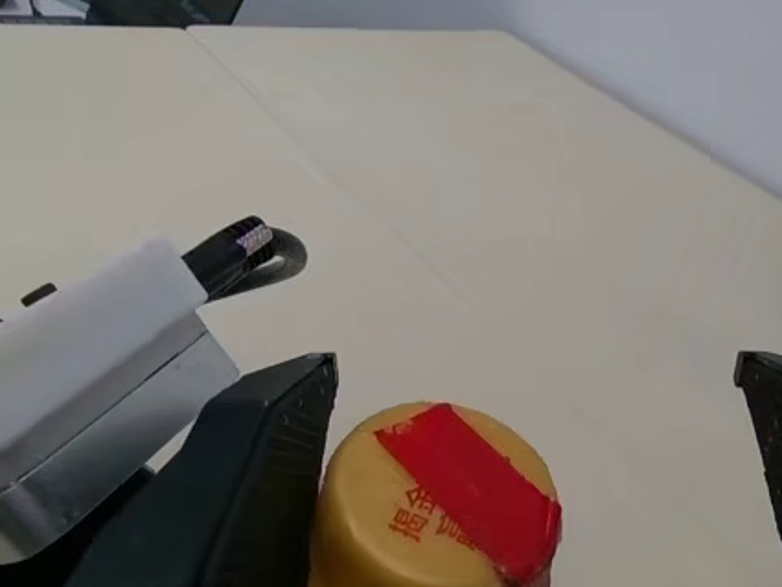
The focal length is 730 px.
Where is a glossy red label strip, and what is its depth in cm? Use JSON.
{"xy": [505, 514], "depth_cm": 8.7}
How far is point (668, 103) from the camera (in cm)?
75.5
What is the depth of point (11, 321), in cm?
9.4
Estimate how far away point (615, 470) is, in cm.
33.8
